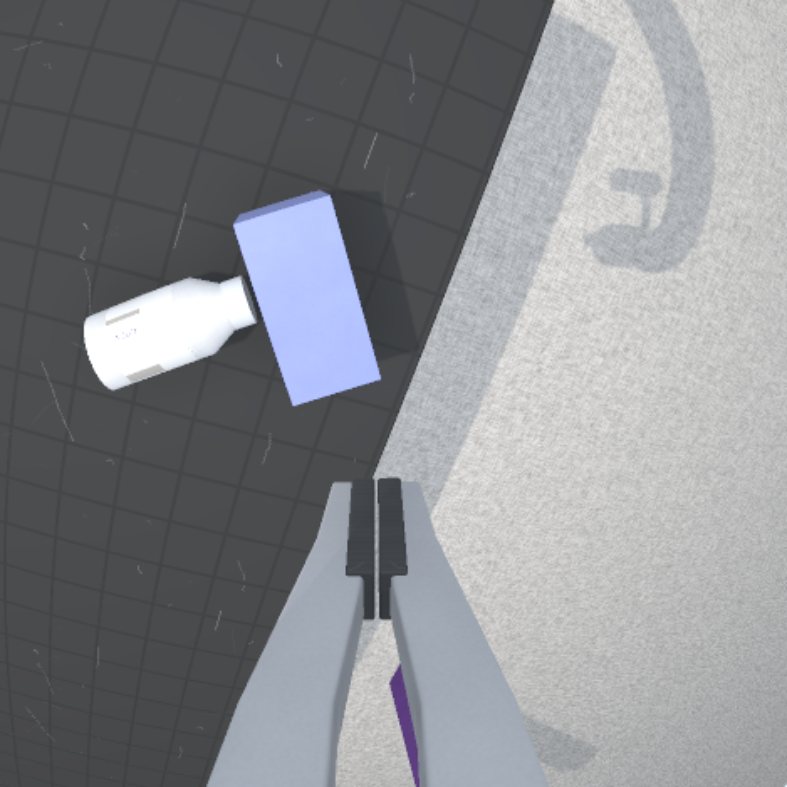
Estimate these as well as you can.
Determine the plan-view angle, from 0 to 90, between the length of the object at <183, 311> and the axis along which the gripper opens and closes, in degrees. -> 15°
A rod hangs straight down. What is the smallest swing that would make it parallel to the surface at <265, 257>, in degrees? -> 90°
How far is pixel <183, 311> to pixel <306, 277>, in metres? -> 0.074 metres
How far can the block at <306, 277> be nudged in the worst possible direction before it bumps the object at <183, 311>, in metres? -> 0.008 metres
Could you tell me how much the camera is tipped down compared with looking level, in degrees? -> 65°
